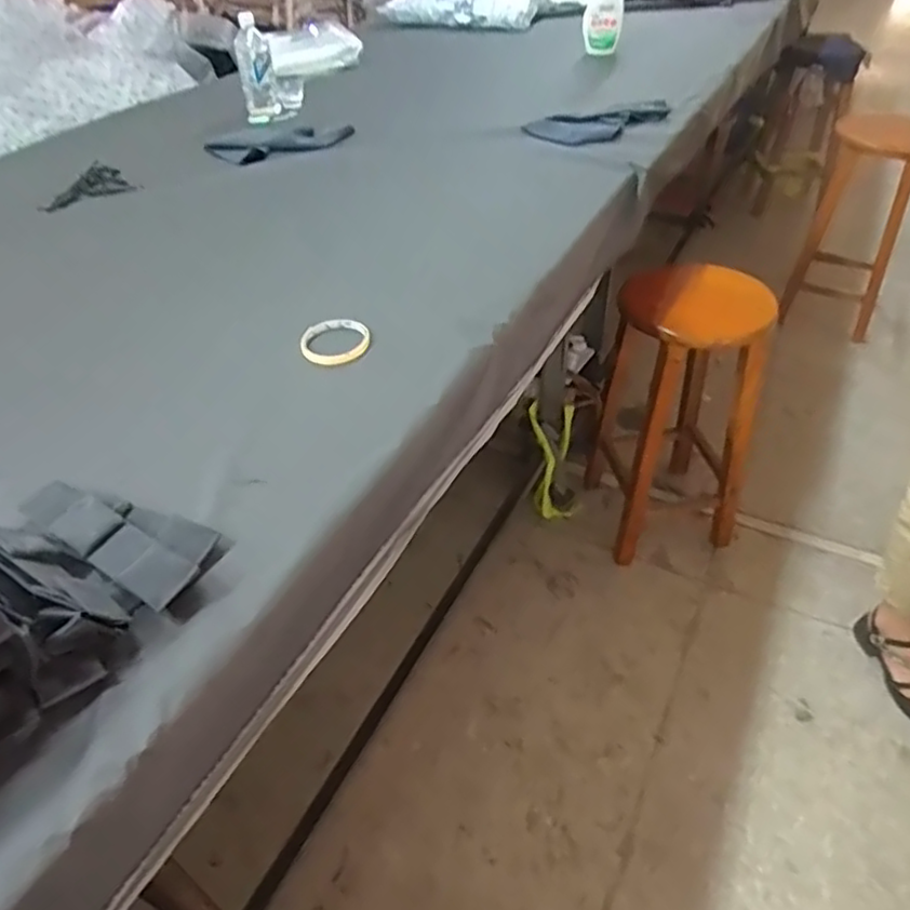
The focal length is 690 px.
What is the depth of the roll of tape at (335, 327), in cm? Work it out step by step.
Endpoints: (299, 348), (371, 337)
True size ≈ 9.3 cm
Size in the image = √((371 − 299)² + (348 − 337)²) = 73 px
Distance = focal length × true size / size in the image = 690 × 9.3 / 73 = 87.9 cm
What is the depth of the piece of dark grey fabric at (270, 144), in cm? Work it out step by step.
Endpoints: (210, 154), (353, 126)
True size ≈ 30.3 cm
Size in the image = √((353 − 210)² + (154 − 126)²) = 146 px
Distance = focal length × true size / size in the image = 690 × 30.3 / 146 = 143.2 cm
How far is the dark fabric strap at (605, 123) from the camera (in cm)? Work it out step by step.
Endpoints: (523, 133), (670, 112)
True size ≈ 30.9 cm
Size in the image = √((670 − 523)² + (133 − 112)²) = 148 px
Distance = focal length × true size / size in the image = 690 × 30.9 / 148 = 144.1 cm
